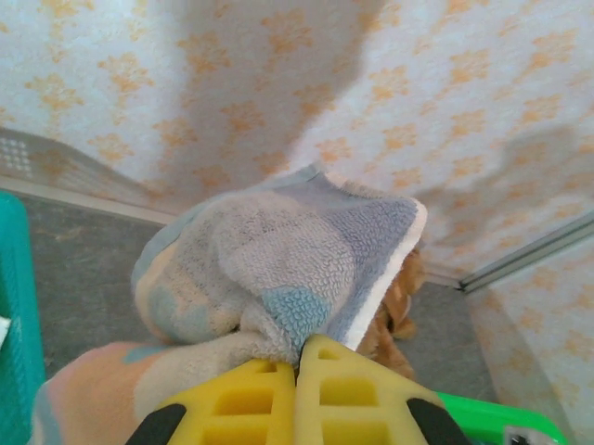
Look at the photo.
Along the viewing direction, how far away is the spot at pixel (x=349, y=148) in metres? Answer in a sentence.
The spot at pixel (x=349, y=148) has a depth from the camera of 0.533 m.

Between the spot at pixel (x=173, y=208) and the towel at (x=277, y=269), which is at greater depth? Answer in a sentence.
From the camera's viewpoint, the farther of the spot at pixel (x=173, y=208) and the towel at (x=277, y=269) is the spot at pixel (x=173, y=208).

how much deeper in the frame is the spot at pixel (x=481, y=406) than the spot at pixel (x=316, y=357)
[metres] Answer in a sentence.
Compared with the spot at pixel (x=316, y=357), the spot at pixel (x=481, y=406) is farther from the lens by 0.494 m.

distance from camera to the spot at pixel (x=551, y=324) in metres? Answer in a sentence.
Along the camera's viewing axis, the spot at pixel (x=551, y=324) is 0.748 m out.

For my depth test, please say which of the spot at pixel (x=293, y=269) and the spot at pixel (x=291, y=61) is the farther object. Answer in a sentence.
For the spot at pixel (x=293, y=269) versus the spot at pixel (x=291, y=61), the deeper object is the spot at pixel (x=291, y=61).

